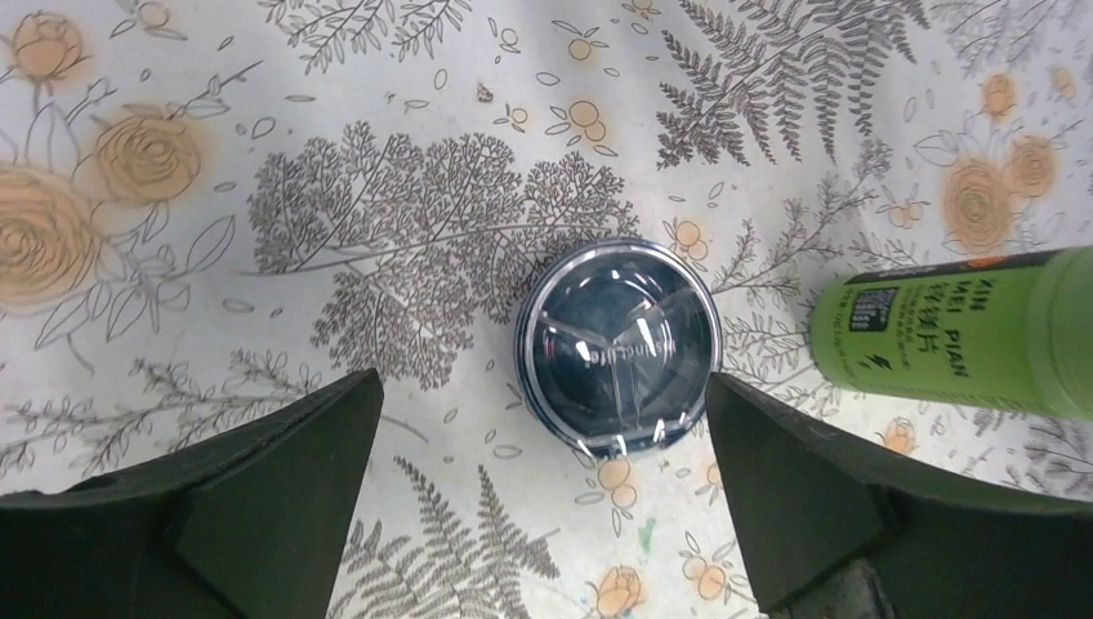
Input: the jar at <618, 350> broader than 50 mm
Return JSON.
Output: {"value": true}
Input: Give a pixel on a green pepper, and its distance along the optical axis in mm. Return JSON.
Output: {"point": null, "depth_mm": null}
Input: Give a pixel on a bottle, and its distance along the optical axis in mm. Return JSON.
Output: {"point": [967, 329], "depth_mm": 164}
